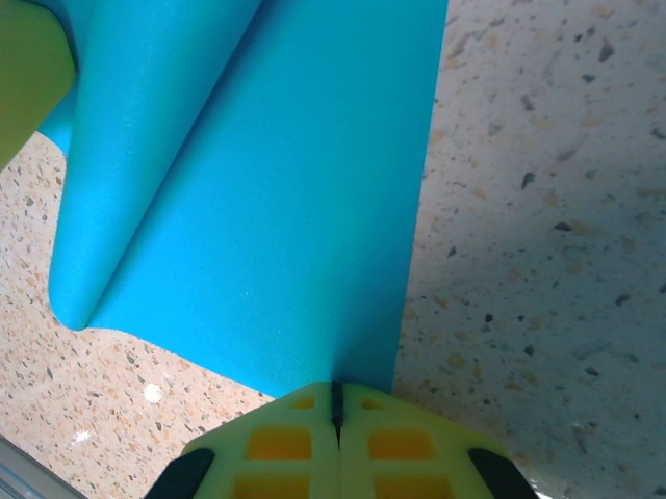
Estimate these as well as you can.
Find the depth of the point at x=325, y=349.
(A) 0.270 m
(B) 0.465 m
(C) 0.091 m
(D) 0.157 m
(C) 0.091 m
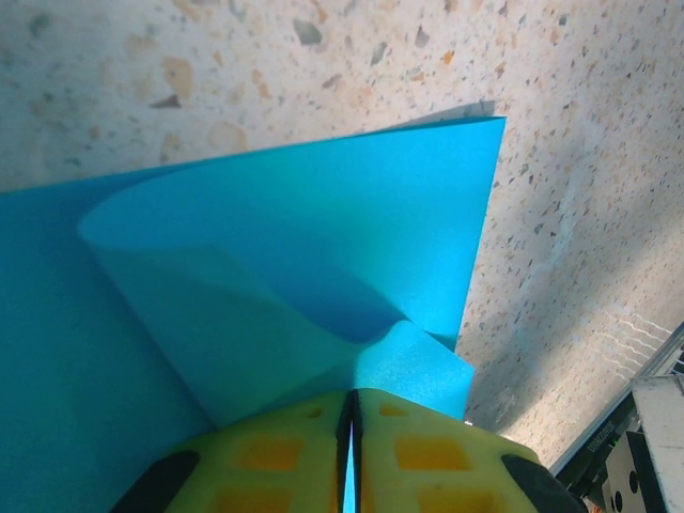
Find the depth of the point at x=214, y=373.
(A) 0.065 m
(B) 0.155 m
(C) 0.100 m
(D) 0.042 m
(A) 0.065 m
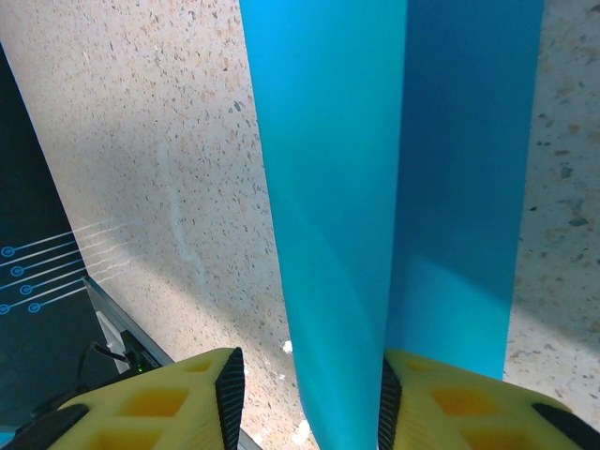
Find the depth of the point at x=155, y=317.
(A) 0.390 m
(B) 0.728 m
(A) 0.390 m
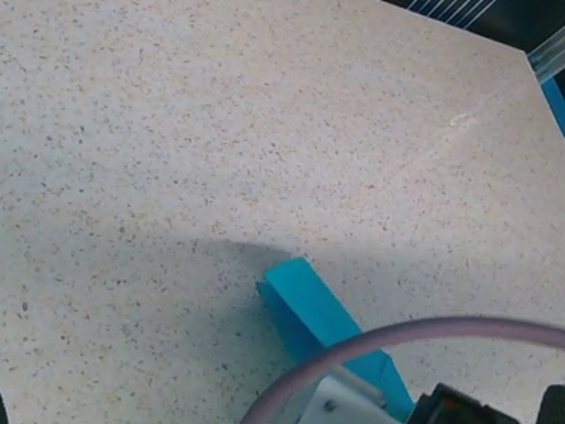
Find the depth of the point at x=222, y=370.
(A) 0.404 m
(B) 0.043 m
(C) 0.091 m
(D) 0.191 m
(A) 0.404 m
